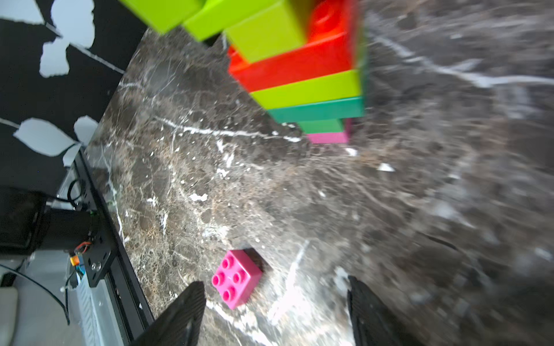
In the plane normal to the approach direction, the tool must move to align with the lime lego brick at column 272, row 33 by 0.2 centimetres to the left and 10.2 centimetres up.
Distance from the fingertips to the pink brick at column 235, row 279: 8.3 centimetres.
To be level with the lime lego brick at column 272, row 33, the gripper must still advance 3.4 centimetres.
